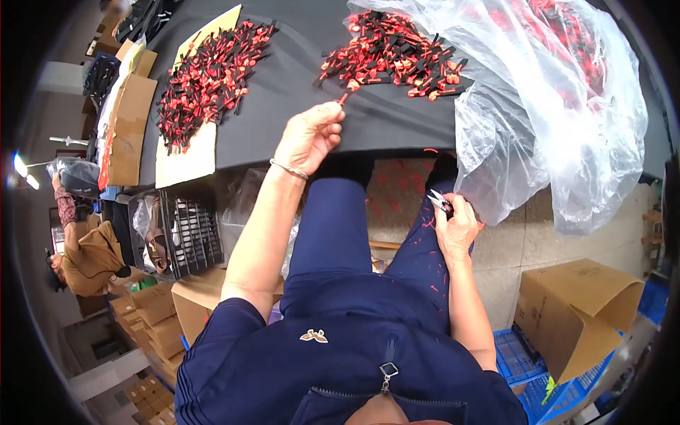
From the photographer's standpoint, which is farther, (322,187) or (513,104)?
(322,187)

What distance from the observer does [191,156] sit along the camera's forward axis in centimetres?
41.5

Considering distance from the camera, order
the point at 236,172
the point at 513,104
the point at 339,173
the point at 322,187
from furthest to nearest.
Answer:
the point at 236,172
the point at 339,173
the point at 322,187
the point at 513,104

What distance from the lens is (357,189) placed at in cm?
46.8

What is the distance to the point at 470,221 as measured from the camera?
0.35 meters

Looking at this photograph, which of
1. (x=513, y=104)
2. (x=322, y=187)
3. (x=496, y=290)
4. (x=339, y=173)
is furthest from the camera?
(x=496, y=290)

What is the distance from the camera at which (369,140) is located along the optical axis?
1.080ft

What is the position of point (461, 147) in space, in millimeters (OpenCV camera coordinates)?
(165, -90, 279)

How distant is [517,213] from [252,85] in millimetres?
1287

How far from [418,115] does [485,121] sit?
0.350 feet

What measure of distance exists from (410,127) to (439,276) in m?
0.28

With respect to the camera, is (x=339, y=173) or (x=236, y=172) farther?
(x=236, y=172)

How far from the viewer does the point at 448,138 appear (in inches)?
11.86

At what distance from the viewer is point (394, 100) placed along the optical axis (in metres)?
0.31

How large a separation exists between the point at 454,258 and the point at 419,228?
108 millimetres

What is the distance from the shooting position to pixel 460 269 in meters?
0.35

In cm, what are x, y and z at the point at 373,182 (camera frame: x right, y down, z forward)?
(12.8, -13.1, 106.9)

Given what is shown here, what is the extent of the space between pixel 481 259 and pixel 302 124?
108.1cm

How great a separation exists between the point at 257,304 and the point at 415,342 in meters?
0.23

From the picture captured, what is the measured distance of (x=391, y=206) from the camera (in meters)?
1.06

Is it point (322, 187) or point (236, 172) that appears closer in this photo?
point (322, 187)

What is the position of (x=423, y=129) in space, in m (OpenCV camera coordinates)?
(0.118, -0.123, 0.309)

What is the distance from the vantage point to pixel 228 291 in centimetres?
27.6
